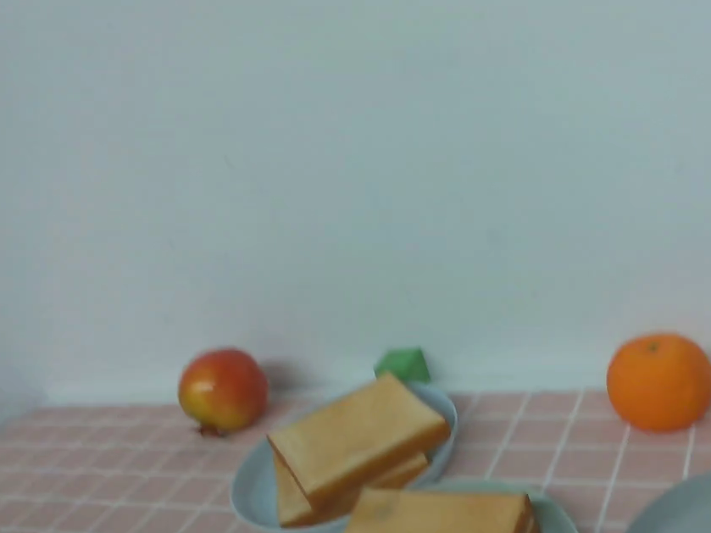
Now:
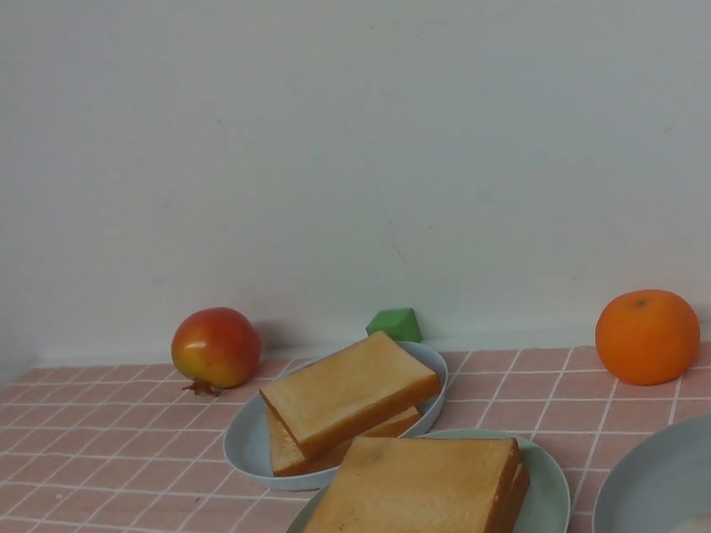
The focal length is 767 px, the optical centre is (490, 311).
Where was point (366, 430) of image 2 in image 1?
[375, 478]
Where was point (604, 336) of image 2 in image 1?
[616, 381]
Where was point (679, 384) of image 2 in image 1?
[693, 432]
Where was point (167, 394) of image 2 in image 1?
[174, 436]
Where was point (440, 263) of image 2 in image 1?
[448, 304]
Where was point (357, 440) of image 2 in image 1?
[365, 491]
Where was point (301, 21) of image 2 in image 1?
[308, 67]
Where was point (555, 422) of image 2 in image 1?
[567, 471]
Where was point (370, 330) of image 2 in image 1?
[378, 371]
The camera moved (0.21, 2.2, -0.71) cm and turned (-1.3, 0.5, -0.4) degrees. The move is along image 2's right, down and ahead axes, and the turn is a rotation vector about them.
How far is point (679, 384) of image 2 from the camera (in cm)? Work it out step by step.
Match in image 1: (693, 432)
Lens distortion: small
Corrected for the turn = (693, 432) rotated by (1.3, -0.5, 0.4) degrees = (684, 415)
Disparity in y = 415 - 384 = 31 px
Pixels from centre = 415 - 311 = 104 px
Depth = (focal length * move down - pixels from centre * move ahead) / disparity = (767 * 2.2 - 104 * (-0.71)) / 31 = (1687.4 - (-73.84)) / 31 = 1761.24 / 31 = 56.8 cm
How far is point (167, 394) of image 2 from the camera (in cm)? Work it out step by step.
Match in image 1: (174, 436)
Lens distortion: small
Corrected for the turn = (174, 436) rotated by (1.3, -0.5, 0.4) degrees = (166, 416)
Disparity in y = 416 - 394 = 22 px
Pixels from centre = 416 - 311 = 105 px
Depth = (focal length * move down - pixels from centre * move ahead) / disparity = (767 * 2.2 - 105 * (-0.71)) / 22 = (1687.4 - (-74.55)) / 22 = 1761.95 / 22 = 80.1 cm
